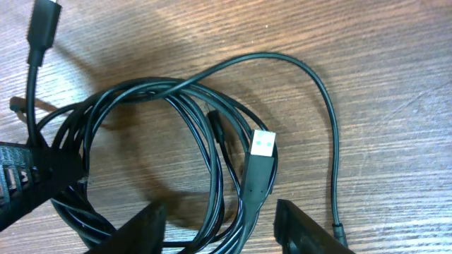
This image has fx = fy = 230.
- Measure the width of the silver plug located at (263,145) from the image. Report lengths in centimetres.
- 1.1 centimetres wide.
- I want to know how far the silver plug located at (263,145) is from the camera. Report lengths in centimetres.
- Roughly 11.8 centimetres from the viewpoint.
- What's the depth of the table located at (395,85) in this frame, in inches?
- I'd say 5.4 inches.
